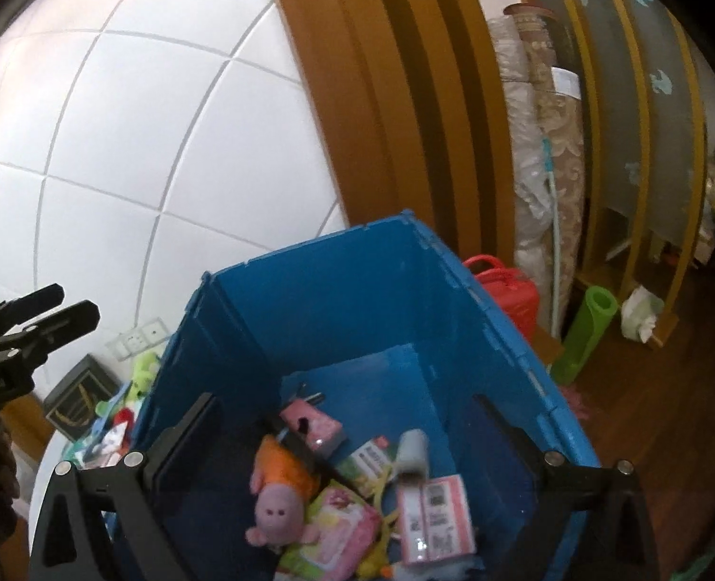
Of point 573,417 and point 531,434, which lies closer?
point 573,417

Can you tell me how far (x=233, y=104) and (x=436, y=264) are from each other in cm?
59.7

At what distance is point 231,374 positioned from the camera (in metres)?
0.470

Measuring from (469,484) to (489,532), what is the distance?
0.095m

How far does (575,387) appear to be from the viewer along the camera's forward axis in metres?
1.038

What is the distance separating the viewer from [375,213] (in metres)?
0.684

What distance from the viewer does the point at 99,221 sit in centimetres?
54.4

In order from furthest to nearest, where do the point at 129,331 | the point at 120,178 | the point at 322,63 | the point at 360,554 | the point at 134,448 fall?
the point at 129,331 → the point at 120,178 → the point at 322,63 → the point at 360,554 → the point at 134,448

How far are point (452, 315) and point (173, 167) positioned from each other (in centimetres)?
69.5

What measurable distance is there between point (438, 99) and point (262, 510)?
2.691 feet

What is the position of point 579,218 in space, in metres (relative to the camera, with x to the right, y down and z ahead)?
(0.787, -0.270, 0.801)

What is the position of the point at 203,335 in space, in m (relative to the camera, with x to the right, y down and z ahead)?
(-0.251, 0.070, 0.428)

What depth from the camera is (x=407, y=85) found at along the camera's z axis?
0.514 meters

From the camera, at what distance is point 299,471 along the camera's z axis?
371 millimetres

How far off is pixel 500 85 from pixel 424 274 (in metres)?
0.589

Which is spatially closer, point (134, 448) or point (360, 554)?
point (134, 448)

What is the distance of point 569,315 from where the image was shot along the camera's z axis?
102.7 centimetres

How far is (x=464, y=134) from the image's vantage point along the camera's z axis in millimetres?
608

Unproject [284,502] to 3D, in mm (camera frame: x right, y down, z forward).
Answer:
(-90, 266, 292)

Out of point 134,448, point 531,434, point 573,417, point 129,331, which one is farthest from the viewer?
point 129,331

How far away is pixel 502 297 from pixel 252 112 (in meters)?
0.749

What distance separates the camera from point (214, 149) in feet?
1.946

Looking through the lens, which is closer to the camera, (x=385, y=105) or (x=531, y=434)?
(x=531, y=434)
